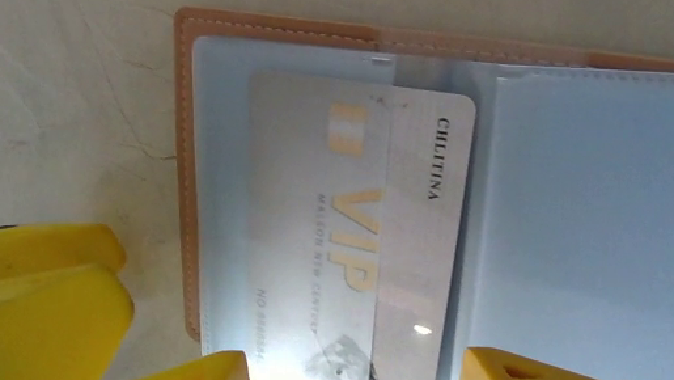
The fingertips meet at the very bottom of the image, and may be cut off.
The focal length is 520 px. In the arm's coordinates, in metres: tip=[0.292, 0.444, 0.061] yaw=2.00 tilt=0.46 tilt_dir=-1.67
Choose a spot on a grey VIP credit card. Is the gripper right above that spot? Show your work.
Grey VIP credit card: pixel (357, 248)
Spot straight below the gripper: (405, 302)
Offset right in the image ≈ -0.012 m
Offset up in the image ≈ 0.013 m
Image right, in the arm's axes = (cos(yaw), sin(yaw)) = (cos(2.00), sin(2.00)) = (-0.416, 0.909)
Image up, in the arm's axes = (-sin(yaw), cos(yaw)) = (-0.909, -0.416)
Move = offset right · image right + offset up · image up = -0.012 · (-0.416, 0.909) + 0.013 · (-0.909, -0.416) = (-0.007, -0.016) m
New position = tip + move = (0.292, 0.444) + (-0.007, -0.016) = (0.285, 0.428) m
Length of the move = √((-0.007)² + (-0.016)²) = 0.017 m
Lined up (within 0.02 m)? 0.017 < 0.02, so yes
